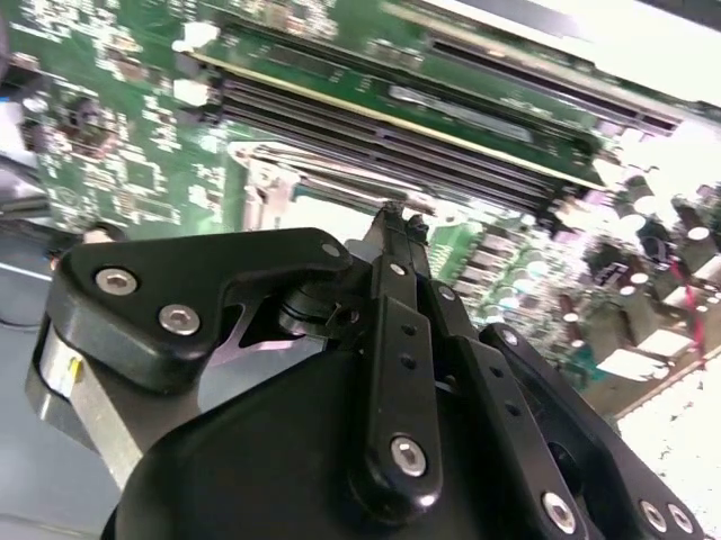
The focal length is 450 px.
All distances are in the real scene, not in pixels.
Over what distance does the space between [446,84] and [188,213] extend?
5.28 inches

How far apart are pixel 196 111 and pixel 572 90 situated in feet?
0.422

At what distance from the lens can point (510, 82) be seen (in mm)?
152

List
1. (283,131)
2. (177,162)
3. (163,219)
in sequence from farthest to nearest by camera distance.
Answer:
(163,219)
(177,162)
(283,131)

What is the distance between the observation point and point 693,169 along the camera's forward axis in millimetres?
165

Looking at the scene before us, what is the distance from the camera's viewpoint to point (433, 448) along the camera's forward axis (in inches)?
2.57

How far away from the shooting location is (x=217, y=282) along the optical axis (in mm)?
83

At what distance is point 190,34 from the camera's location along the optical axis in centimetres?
13.8

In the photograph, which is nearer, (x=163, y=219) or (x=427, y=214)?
(x=427, y=214)

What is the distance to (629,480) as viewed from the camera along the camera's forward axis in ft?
0.267

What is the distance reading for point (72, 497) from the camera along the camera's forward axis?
0.192 meters

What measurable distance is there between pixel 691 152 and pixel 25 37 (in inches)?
9.89

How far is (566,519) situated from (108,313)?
0.241ft

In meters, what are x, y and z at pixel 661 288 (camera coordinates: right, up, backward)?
(0.134, -0.009, -0.195)

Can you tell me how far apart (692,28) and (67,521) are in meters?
0.259

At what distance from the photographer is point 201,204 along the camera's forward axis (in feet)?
0.694

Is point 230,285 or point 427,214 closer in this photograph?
point 230,285

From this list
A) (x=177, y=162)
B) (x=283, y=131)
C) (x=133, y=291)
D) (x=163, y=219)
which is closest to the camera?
(x=133, y=291)

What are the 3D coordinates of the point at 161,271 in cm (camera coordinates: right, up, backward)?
(-3.5, -0.1, -7.9)

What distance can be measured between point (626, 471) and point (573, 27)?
0.271 ft

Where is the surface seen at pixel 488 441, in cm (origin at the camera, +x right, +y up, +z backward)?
(2.2, -2.9, -7.5)

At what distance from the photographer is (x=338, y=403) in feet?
0.248
